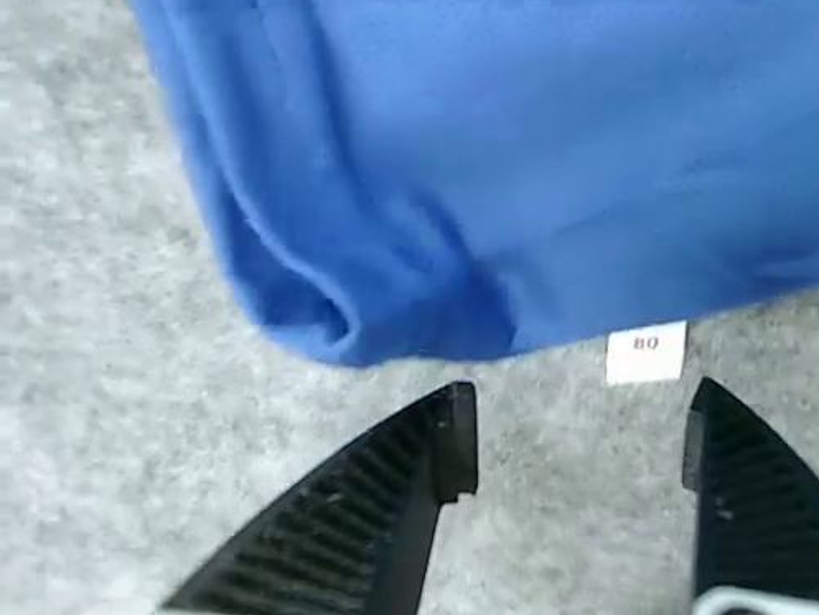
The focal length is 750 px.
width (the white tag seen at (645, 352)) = 1.5 cm
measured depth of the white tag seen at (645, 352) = 14.8 cm
